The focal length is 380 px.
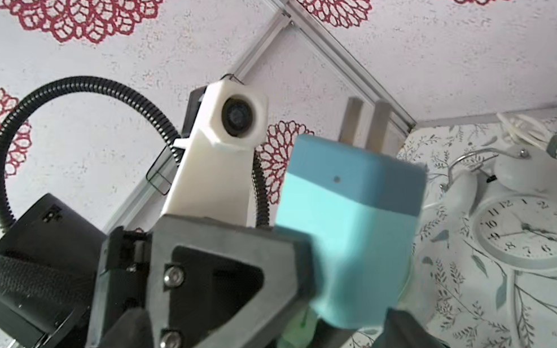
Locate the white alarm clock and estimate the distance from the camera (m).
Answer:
(530,227), 0.404 m

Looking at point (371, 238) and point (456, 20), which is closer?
point (371, 238)

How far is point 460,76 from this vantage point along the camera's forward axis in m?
0.65

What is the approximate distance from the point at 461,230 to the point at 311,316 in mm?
486

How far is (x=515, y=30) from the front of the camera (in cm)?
50.7

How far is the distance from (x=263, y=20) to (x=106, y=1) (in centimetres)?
30.8

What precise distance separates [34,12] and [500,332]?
822 millimetres

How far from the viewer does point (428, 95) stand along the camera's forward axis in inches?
29.45

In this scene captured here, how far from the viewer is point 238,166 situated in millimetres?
185

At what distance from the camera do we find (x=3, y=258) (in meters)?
0.19

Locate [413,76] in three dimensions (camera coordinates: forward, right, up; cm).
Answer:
(72.6, 26.2, 18.0)

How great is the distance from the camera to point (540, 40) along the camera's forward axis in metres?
0.50

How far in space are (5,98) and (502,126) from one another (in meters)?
0.84

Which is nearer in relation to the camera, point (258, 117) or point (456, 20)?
point (258, 117)

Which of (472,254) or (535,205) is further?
(472,254)

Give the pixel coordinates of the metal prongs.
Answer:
(378, 127)

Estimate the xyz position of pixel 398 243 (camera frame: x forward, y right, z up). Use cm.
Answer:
(10.5, 3.2, -1.6)

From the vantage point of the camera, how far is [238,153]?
0.609ft

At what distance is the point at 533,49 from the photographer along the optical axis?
0.52 m
